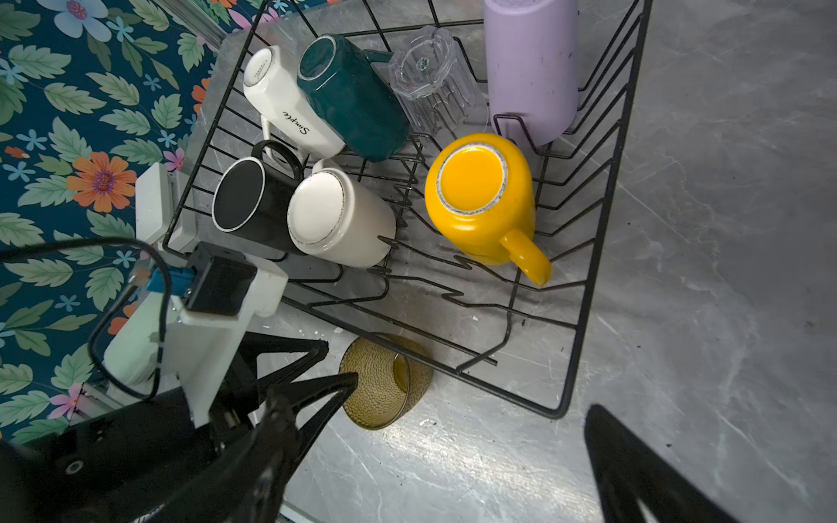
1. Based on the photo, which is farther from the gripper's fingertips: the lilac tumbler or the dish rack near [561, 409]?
the lilac tumbler
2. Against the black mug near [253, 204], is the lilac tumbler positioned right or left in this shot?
right
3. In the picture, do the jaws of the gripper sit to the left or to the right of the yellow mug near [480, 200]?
left
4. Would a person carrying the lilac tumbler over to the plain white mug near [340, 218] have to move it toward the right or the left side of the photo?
left
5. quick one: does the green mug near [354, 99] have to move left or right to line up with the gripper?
right
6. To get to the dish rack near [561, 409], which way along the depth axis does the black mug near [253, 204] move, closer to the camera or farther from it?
closer
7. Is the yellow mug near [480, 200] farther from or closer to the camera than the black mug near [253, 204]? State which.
closer
